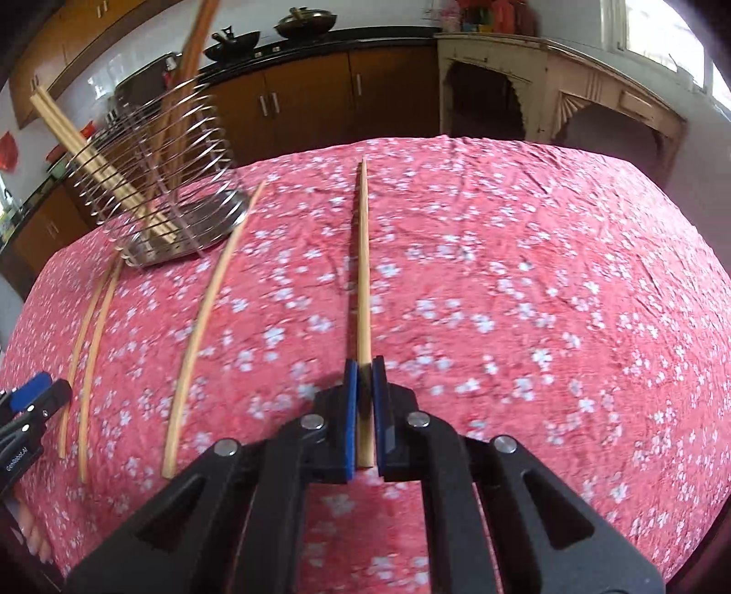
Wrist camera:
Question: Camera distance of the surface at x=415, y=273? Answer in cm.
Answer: 16.5

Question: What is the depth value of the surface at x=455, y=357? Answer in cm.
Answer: 13.0

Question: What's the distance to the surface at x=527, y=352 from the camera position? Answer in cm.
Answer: 12.6

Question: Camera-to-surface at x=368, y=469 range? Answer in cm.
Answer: 10.2

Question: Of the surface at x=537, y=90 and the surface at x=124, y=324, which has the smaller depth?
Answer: surface at x=124, y=324

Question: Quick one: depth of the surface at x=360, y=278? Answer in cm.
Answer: 16.5

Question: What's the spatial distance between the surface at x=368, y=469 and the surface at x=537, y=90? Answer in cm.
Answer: 73.7

